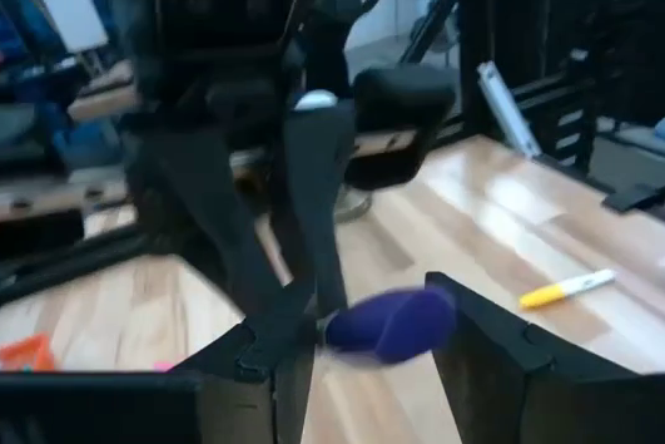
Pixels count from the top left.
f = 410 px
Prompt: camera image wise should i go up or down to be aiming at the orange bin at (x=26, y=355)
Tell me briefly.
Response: Down, in the image.

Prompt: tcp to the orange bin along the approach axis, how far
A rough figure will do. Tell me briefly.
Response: Around 0.19 metres forward.

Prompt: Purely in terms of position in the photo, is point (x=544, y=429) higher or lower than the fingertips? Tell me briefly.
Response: Point (x=544, y=429) is lower in the photo.

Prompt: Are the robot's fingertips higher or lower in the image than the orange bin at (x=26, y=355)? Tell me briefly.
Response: The robot's fingertips are higher in the image.

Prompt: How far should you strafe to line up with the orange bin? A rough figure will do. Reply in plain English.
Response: 0.28 metres to the left to line up with the orange bin.

